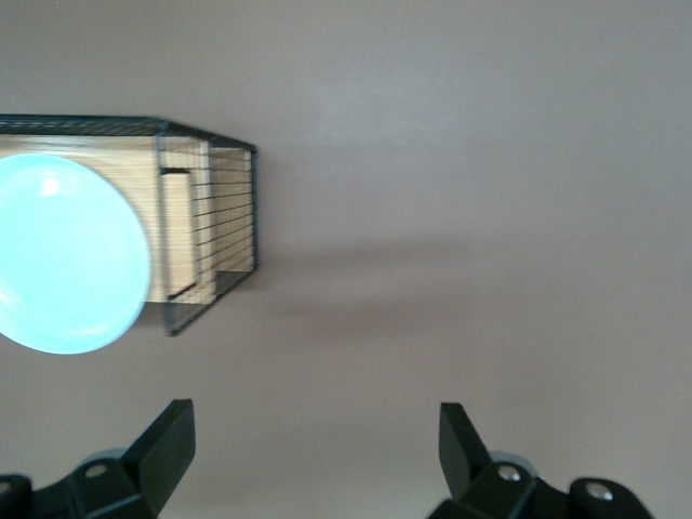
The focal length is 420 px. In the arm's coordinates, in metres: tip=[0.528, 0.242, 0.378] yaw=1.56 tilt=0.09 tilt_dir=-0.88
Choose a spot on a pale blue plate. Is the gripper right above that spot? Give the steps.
Pale blue plate: pixel (76, 262)
Going straight down, the gripper lands at: (358, 255)
Error right in the picture ≈ -0.259 m
Error up in the picture ≈ 0.020 m
Picture right, in the arm's axes = (cos(yaw), sin(yaw)) = (cos(1.56), sin(1.56)) = (0.011, 1.000)
Picture up, in the arm's axes = (-sin(yaw), cos(yaw)) = (-1.000, 0.011)
Move = error right × picture right + error up × picture up = -0.259 × (0.011, 1.000) + 0.020 × (-1.000, 0.011) = (-0.023, -0.259) m
New position = tip + move = (0.528, 0.242) + (-0.023, -0.259) = (0.505, -0.017) m
Distance to move = √((-0.023)² + (-0.259)²) = 0.260 m
Lined up (within 0.02 m)? 0.260 ≥ 0.02, so no
